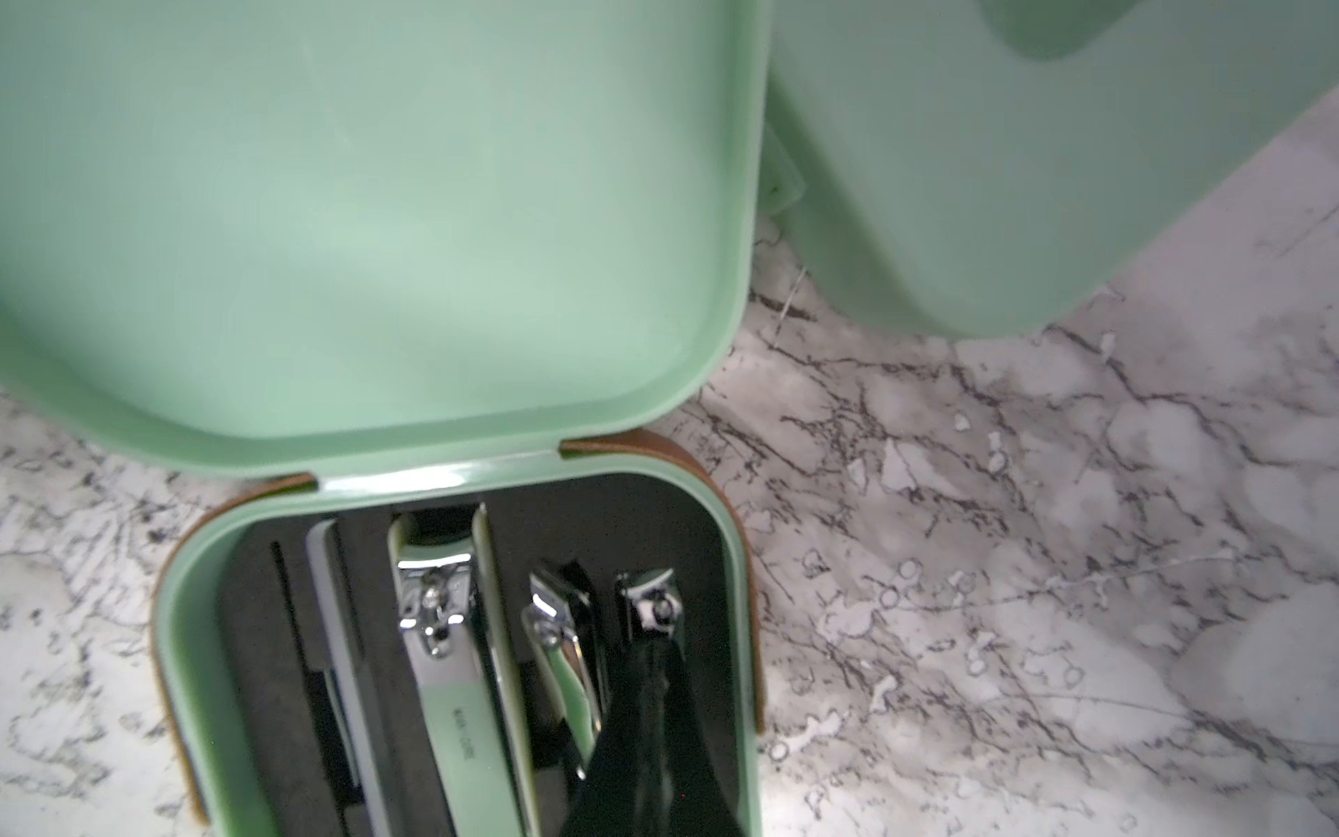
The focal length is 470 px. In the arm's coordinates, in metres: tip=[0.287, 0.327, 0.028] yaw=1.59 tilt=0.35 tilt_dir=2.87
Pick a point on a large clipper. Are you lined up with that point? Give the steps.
Large clipper: at (450, 667)
Where the gripper would land: (649, 623)
Gap right in the image ≈ -0.041 m
Gap up in the image ≈ 0.002 m
Image right, in the arm's axes = (cos(yaw), sin(yaw)) = (cos(1.59), sin(1.59)) = (-0.019, 1.000)
Image up, in the arm's axes = (-sin(yaw), cos(yaw)) = (-1.000, -0.019)
Move = gap right × image right + gap up × image up = -0.041 × (-0.019, 1.000) + 0.002 × (-1.000, -0.019) = (-0.001, -0.041) m
Goal = tip + move = (0.287, 0.327) + (-0.001, -0.041) = (0.286, 0.286) m
Distance to move = √((-0.001)² + (-0.041)²) = 0.041 m
Lined up (within 0.02 m)? 0.041 ≥ 0.02, so no
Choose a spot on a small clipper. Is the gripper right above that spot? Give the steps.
Small clipper: at (644, 597)
Where the gripper would land: (649, 623)
Gap right in the image ≈ -0.003 m
Gap up in the image ≈ 0.014 m
Image right, in the arm's axes = (cos(yaw), sin(yaw)) = (cos(1.59), sin(1.59)) = (-0.019, 1.000)
Image up, in the arm's axes = (-sin(yaw), cos(yaw)) = (-1.000, -0.019)
Move = gap right × image right + gap up × image up = -0.003 × (-0.019, 1.000) + 0.014 × (-1.000, -0.019) = (-0.014, -0.003) m
Goal = tip + move = (0.287, 0.327) + (-0.014, -0.003) = (0.273, 0.324) m
Distance to move = √((-0.014)² + (-0.003)²) = 0.014 m
Lined up (within 0.02 m)? 0.014 < 0.02, so yes
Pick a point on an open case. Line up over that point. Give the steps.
Open case: at (171, 653)
Where the gripper would land: (649, 623)
Gap right in the image ≈ -0.086 m
Gap up in the image ≈ 0.011 m (measured in the arm's xy plane; from this camera angle, the point appears below the landing spot)
Image right, in the arm's axes = (cos(yaw), sin(yaw)) = (cos(1.59), sin(1.59)) = (-0.019, 1.000)
Image up, in the arm's axes = (-sin(yaw), cos(yaw)) = (-1.000, -0.019)
Move = gap right × image right + gap up × image up = -0.086 × (-0.019, 1.000) + 0.011 × (-1.000, -0.019) = (-0.009, -0.086) m
Goal = tip + move = (0.287, 0.327) + (-0.009, -0.086) = (0.278, 0.241) m
Distance to move = √((-0.009)² + (-0.086)²) = 0.086 m
Lined up to begin with (within 0.02 m)? 0.086 ≥ 0.02, so no
